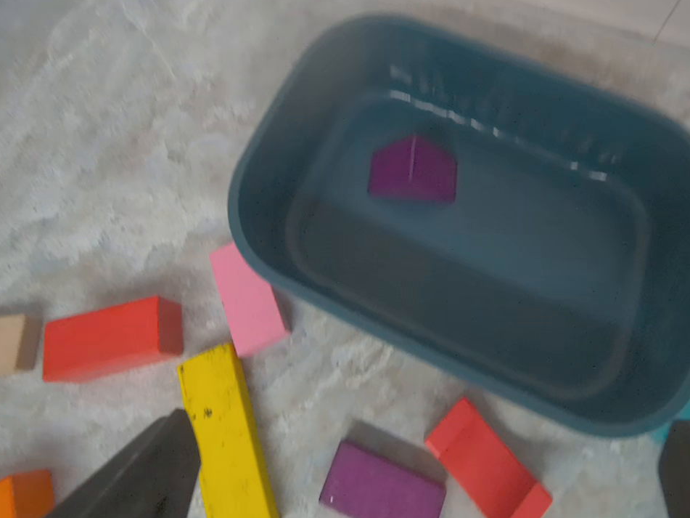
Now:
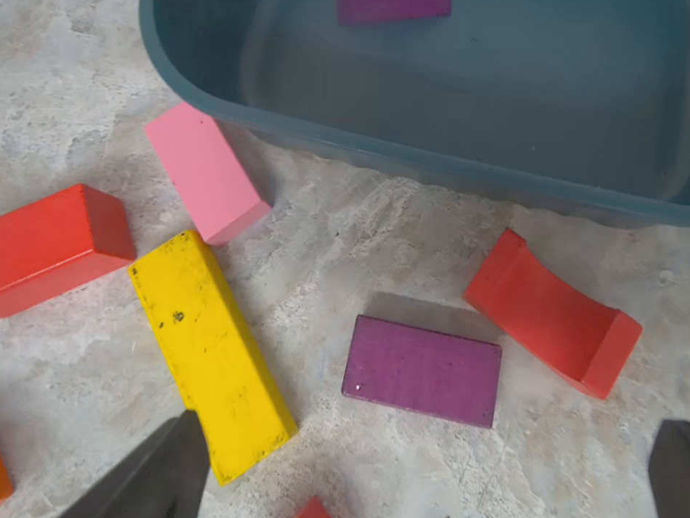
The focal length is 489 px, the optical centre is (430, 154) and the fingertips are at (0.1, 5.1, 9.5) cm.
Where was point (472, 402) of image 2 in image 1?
out of view
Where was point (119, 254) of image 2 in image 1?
[172, 352]
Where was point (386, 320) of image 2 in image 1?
[361, 448]
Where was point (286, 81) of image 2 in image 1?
[320, 233]
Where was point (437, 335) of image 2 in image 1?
[398, 469]
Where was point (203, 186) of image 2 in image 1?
[244, 310]
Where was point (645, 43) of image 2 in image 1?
[598, 257]
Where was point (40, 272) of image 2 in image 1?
[115, 359]
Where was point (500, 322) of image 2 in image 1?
[449, 468]
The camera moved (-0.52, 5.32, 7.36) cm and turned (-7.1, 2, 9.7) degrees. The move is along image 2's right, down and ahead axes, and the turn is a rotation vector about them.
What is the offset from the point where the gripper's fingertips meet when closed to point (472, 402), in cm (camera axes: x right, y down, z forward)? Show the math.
In image 1: out of view, so can't triangulate
Depth ≈ 18.9 cm
Right of the camera ≈ 1.7 cm
Down from the camera ≈ 8.9 cm
Offset = (right, down, depth) - fingertips = (1.7, 8.9, 18.9) - (0.1, 5.1, 9.5) = (1.6, 3.8, 9.4) cm
Is that point where the fingertips would close? no
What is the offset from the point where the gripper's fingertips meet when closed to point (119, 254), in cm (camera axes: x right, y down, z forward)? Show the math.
In image 1: (172, 352)
Lens distortion: small
Corrected for the turn = (172, 352) rotated by (7.1, -2, -9.7) degrees = (194, 328)
Parallax in x = 194 - 119 = 75 px
Pixels from centre = 194 - 430 = -236 px
Depth = (focal length · move right - pixels from centre · move ahead) / parallax = (489 · (-0.52) - (-236) · 7.36) / 75 = (-254.28 - (-1736.96)) / 75 = 1482.68 / 75 = 19.8 cm
Right of the camera ≈ -12.6 cm
Down from the camera ≈ 3.8 cm
Offset = (right, down, depth) - fingertips = (-12.6, 3.8, 19.8) - (0.1, 5.1, 9.5) = (-12.7, -1.3, 10.3) cm
Is that point where the fingertips would close? no
